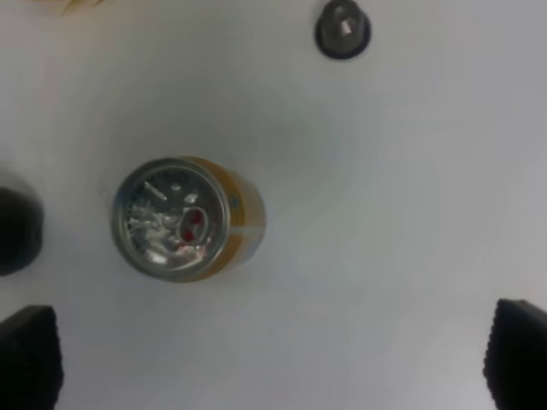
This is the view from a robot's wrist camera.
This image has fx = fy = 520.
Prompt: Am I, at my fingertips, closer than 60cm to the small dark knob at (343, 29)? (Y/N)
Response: Y

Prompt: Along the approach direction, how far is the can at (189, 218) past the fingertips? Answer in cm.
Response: Around 12.6cm forward.

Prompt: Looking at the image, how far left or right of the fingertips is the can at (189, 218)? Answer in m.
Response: Best guess: 0.039m to the left.

